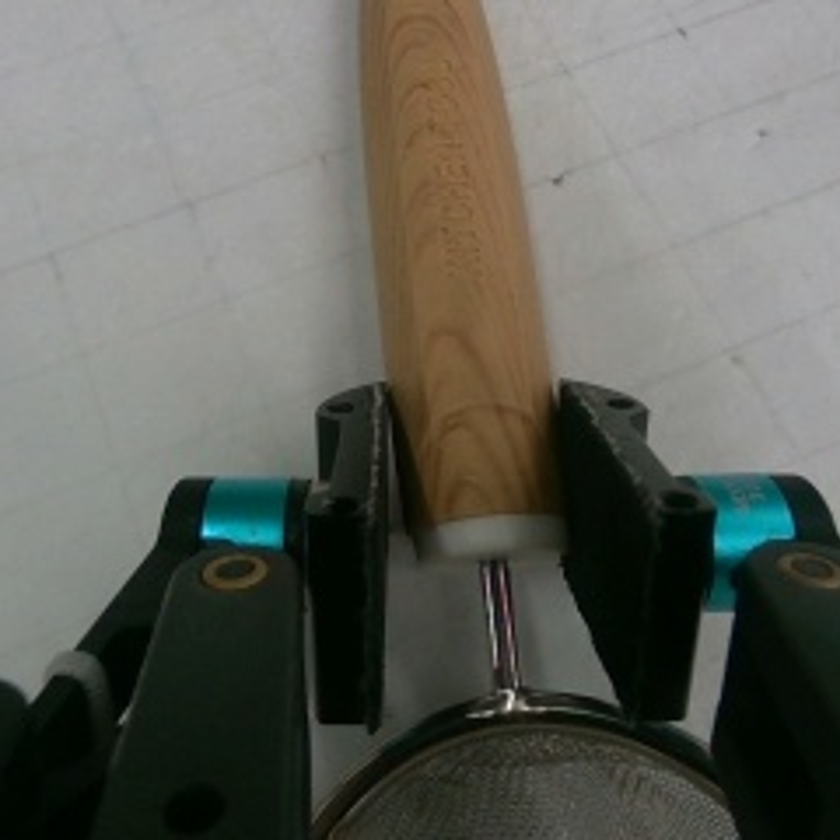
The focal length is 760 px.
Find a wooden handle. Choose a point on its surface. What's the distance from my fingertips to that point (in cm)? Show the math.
Where the fingertips would meet: at (454, 463), depth ≈ 11.2 cm
Wooden handle: at (453, 264), depth ≈ 9.5 cm
Ahead = object depth − fingertip depth = 9.5 − 11.2 = -1.7 cm
Right of the fingertips ≈ -0.1 cm
Down from the fingertips ≈ -2.6 cm
Straight-line distance = √(ahead² + right² + down²) = √((-1.7)² + (-0.1)² + (-2.6)²) = 3.1 cm
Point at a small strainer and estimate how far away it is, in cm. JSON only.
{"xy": [523, 764], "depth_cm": 8.5}
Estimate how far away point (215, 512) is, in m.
0.07
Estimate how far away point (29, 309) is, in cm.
12.4
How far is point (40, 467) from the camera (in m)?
0.12
